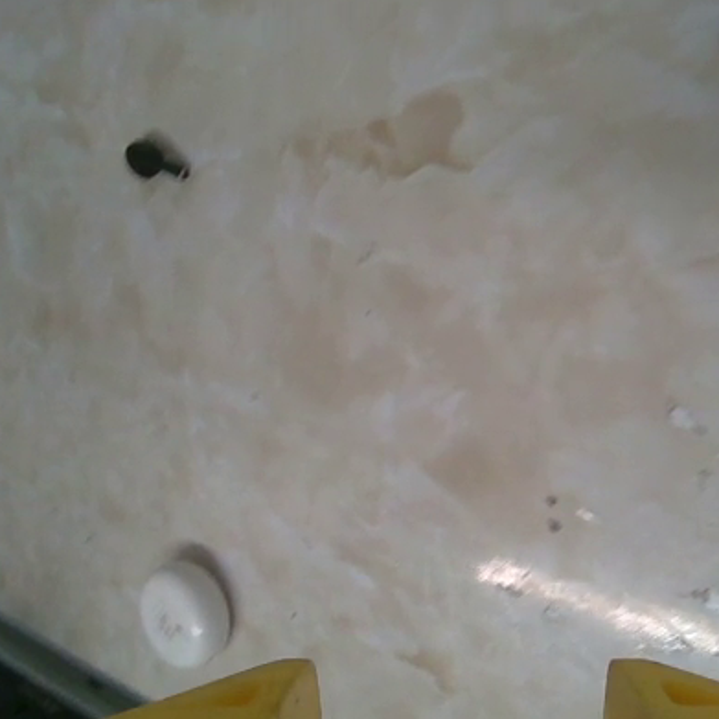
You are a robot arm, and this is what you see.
After rotating the image 180 degrees, does the brownish stain at [405, 138] appear to the left of the black earbud at [151, 157]?
yes
Would you agree or disagree with calling it a mistake to say the black earbud at [151, 157] is right of the gripper from the camera's view?
agree
